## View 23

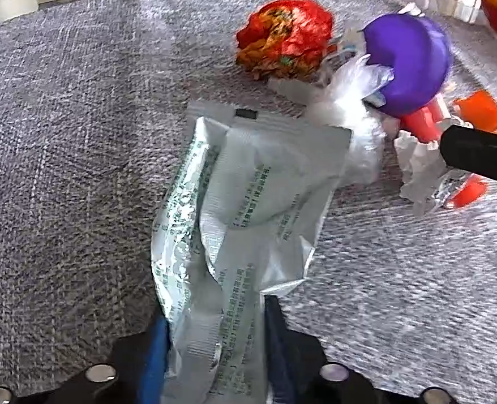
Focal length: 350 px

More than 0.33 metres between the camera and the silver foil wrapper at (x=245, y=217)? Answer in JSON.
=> {"result": false}
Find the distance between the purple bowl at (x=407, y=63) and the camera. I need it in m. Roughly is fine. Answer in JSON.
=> {"result_m": 0.19}
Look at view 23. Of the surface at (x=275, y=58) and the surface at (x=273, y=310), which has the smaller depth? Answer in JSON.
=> {"result": "surface at (x=273, y=310)"}
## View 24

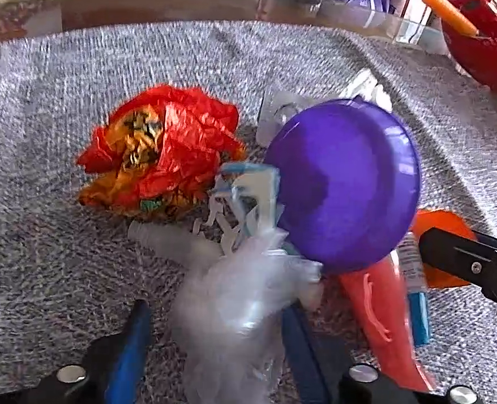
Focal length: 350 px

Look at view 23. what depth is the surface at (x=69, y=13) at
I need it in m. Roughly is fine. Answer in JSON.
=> {"result_m": 0.27}
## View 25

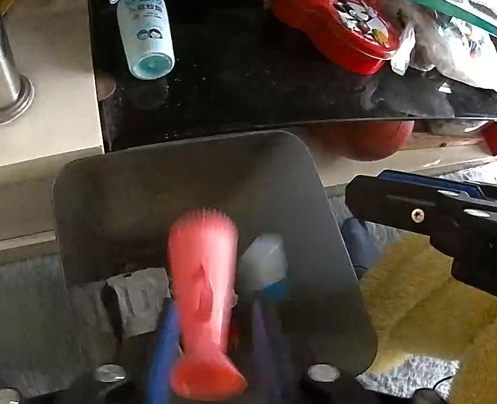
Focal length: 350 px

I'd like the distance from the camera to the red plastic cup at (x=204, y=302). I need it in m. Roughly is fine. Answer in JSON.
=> {"result_m": 0.11}
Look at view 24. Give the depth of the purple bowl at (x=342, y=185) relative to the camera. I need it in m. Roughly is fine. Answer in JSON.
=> {"result_m": 0.13}
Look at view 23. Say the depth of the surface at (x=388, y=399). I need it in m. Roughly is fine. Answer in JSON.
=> {"result_m": 0.07}
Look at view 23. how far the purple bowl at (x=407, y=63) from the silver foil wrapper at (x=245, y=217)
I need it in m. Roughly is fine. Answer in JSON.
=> {"result_m": 0.14}
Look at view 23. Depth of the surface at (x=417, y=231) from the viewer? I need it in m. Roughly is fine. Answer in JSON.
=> {"result_m": 0.17}
